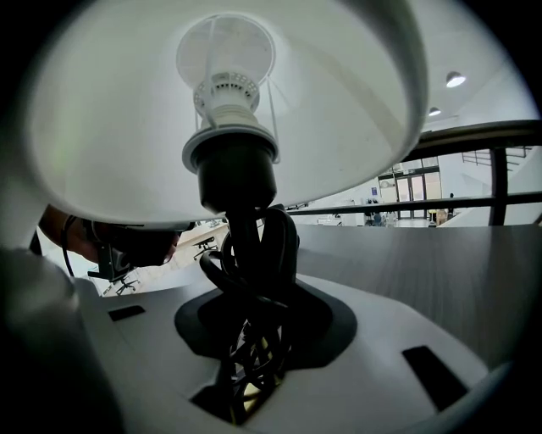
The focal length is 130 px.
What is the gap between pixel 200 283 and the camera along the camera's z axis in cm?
39.1

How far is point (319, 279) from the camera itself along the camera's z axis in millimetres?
277
